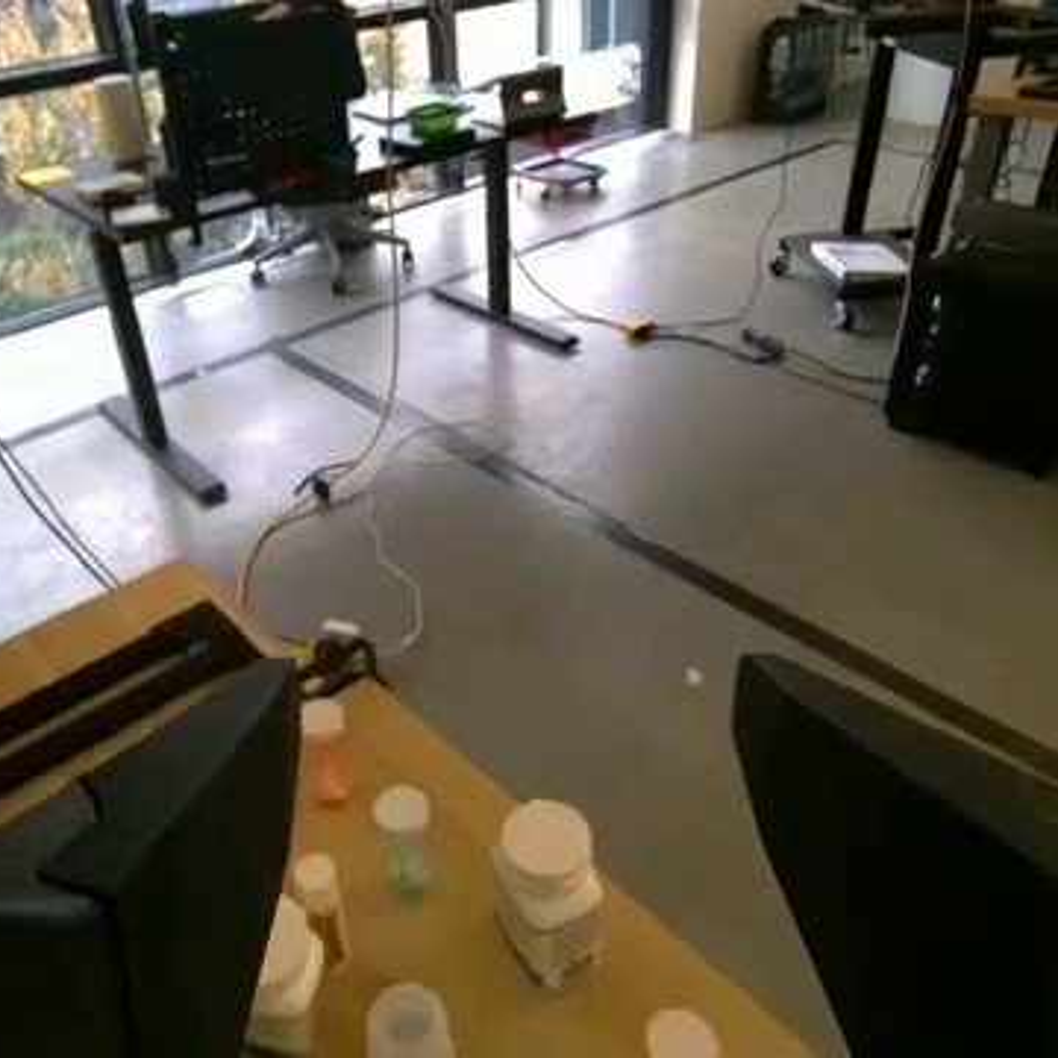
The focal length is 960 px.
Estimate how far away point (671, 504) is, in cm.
254.9
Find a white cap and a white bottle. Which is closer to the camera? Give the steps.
White cap: pixel (401, 809), depth ≈ 45.6 cm
White bottle: pixel (551, 897), depth ≈ 40.7 cm
Depths: 40.7 < 45.6
Answer: white bottle
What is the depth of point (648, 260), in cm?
396.4
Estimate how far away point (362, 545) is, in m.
2.488
